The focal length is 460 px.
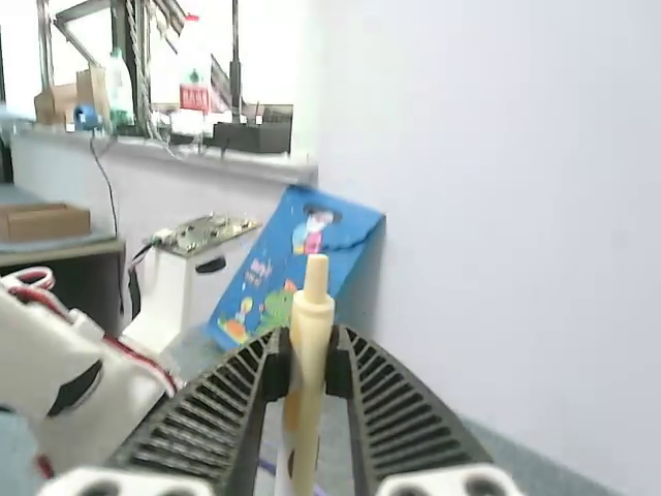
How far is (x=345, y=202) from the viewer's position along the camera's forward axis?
0.703 m

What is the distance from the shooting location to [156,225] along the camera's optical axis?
123.9 centimetres

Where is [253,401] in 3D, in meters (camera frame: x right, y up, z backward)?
(-0.018, -0.031, -0.096)

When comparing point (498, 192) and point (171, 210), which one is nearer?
point (498, 192)

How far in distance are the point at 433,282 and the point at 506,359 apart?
0.422 ft

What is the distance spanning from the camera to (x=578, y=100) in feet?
1.556

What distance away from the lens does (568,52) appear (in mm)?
477

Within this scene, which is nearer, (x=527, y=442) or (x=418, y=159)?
(x=527, y=442)

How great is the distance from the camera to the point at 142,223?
1.307m

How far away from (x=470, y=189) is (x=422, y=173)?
7.4cm

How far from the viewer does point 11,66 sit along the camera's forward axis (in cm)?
277.6

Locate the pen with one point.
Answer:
[308,311]

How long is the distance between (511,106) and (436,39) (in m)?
0.140

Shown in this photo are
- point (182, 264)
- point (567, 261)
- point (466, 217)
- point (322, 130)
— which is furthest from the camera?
point (322, 130)

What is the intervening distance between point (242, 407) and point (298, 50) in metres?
0.764

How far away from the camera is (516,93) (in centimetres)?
51.9

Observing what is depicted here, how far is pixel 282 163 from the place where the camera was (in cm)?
79.3

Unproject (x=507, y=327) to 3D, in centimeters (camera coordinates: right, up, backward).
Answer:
(19.4, -9.1, -54.3)
